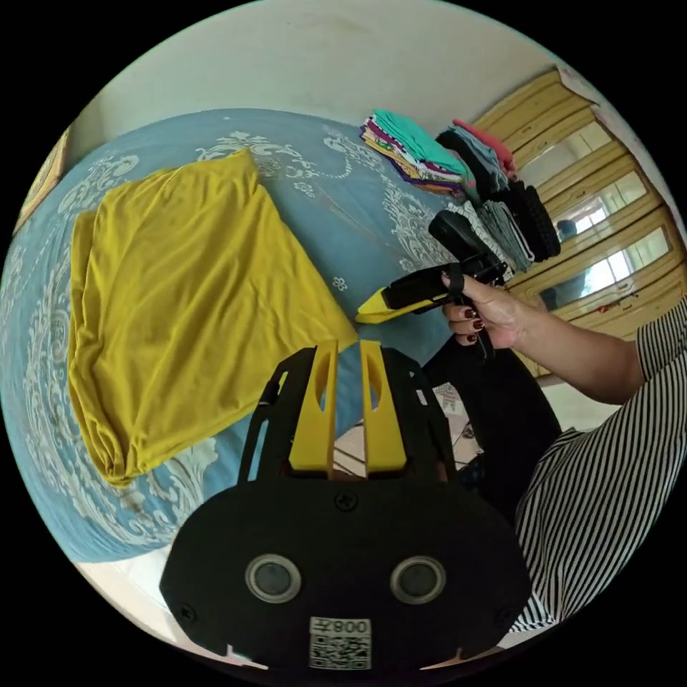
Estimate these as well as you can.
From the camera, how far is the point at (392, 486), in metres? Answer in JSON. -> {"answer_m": 0.05}
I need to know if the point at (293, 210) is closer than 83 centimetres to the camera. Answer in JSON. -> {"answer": true}
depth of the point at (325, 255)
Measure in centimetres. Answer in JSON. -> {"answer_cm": 44}
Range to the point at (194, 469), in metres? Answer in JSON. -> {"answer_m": 0.22}
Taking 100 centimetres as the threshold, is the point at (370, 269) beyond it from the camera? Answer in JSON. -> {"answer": false}
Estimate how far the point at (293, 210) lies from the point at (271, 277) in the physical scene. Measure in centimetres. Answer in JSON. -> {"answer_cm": 24}
